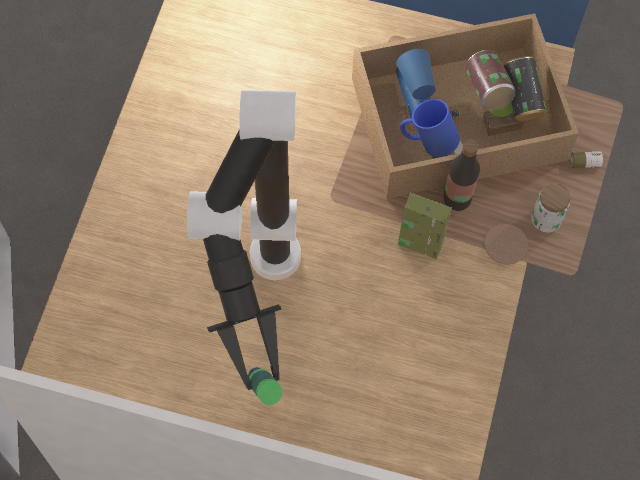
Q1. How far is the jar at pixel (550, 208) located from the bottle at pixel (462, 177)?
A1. 0.19 m

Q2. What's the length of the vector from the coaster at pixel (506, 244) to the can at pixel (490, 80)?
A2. 0.34 m

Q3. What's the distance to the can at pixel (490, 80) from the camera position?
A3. 2.62 m

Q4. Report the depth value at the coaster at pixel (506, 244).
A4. 2.65 m

